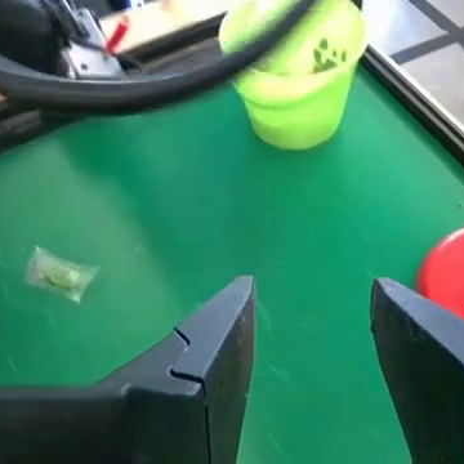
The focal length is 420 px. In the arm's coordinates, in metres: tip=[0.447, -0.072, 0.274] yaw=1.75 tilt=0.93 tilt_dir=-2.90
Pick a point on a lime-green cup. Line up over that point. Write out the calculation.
Lime-green cup: at (295, 101)
Spot straight below the gripper: (327, 432)
Error right in the image ≈ -0.016 m
Error up in the image ≈ 0.274 m
Image right, in the arm's axes = (cos(yaw), sin(yaw)) = (cos(1.75), sin(1.75)) = (-0.178, 0.984)
Image up, in the arm's axes = (-sin(yaw), cos(yaw)) = (-0.984, -0.178)
Move = error right * image right + error up * image up = -0.016 * (-0.178, 0.984) + 0.274 * (-0.984, -0.178) = (-0.267, -0.065) m
Goal = tip + move = (0.447, -0.072) + (-0.267, -0.065) = (0.180, -0.137) m
Distance to move = sqrt((-0.267)^2 + (-0.065)^2) = 0.275 m
Lined up already (within 0.02 m)? 0.275 >= 0.02, so no
